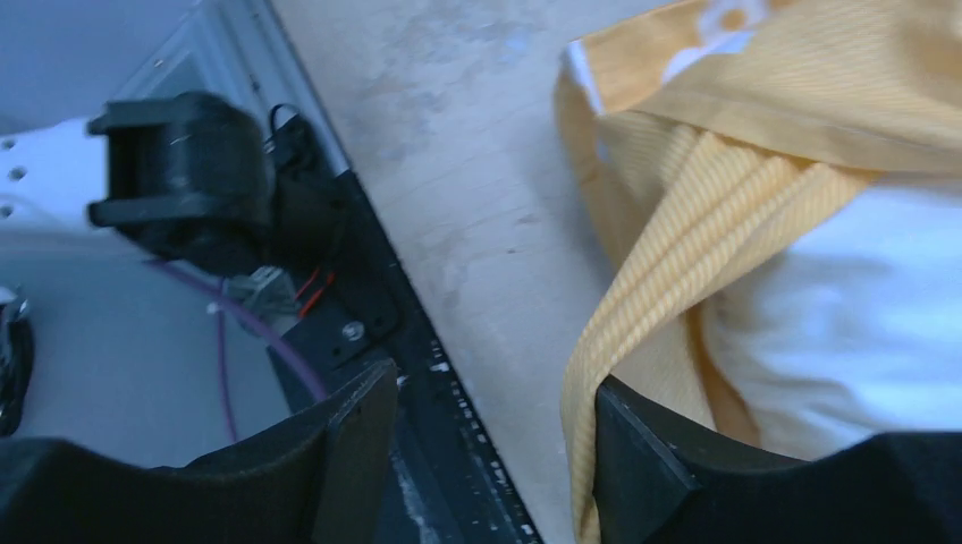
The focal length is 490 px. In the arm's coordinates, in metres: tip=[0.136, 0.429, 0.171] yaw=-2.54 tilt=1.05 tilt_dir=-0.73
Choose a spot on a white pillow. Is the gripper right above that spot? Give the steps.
White pillow: at (833, 329)
Spot straight below the gripper: (588, 369)
Gap right in the picture ≈ 0.098 m
Gap up in the picture ≈ 0.010 m
Picture right, in the arm's axes = (cos(yaw), sin(yaw)) = (cos(-2.54), sin(-2.54)) = (-0.824, -0.566)
Picture up, in the arm's axes = (-sin(yaw), cos(yaw)) = (0.566, -0.824)
Move = gap right · picture right + gap up · picture up = 0.098 · (-0.824, -0.566) + 0.010 · (0.566, -0.824) = (-0.075, -0.064) m
New position = tip + move = (0.136, 0.429) + (-0.075, -0.064) = (0.061, 0.365) m
Distance to move = √((-0.075)² + (-0.064)²) = 0.099 m
Lined up (within 0.02 m)? 0.099 ≥ 0.02, so no
